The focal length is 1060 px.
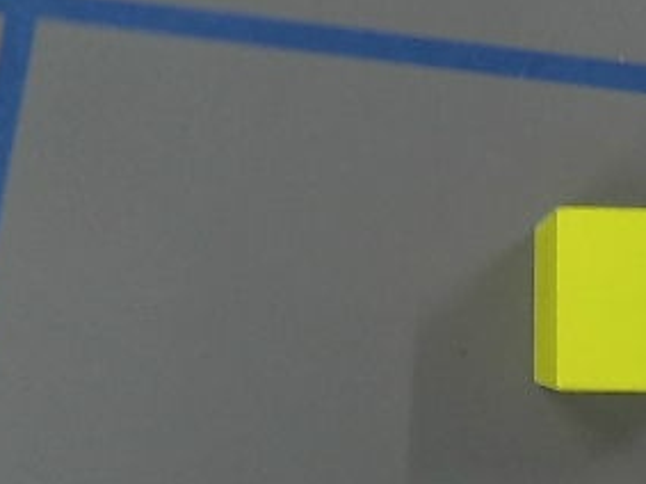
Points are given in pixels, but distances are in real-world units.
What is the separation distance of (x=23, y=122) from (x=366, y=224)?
0.382ft

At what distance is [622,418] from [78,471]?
17.2cm

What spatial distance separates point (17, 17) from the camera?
36.5cm

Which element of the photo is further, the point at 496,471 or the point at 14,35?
the point at 14,35

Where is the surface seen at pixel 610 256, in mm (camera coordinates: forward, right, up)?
(281, 77, -4)

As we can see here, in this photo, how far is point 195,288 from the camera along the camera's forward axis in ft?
1.160

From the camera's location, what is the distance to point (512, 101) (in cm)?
34.6

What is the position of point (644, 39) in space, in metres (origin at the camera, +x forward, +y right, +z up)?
(0.343, 0.108, 0.068)

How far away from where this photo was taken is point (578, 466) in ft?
1.105

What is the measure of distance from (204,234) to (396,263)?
6.3cm

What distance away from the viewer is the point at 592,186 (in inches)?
13.47

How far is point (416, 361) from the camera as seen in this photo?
34.5 centimetres

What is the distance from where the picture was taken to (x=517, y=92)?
0.346m

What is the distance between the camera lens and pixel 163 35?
359 millimetres

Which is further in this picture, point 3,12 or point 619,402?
point 3,12

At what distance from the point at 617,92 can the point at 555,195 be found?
0.041 metres

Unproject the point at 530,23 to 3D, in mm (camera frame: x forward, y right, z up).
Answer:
(348, 69, 73)

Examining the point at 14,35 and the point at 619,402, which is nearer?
the point at 619,402

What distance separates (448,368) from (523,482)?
0.043 m

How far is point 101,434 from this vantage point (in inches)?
13.93

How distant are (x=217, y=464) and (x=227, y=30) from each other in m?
0.140
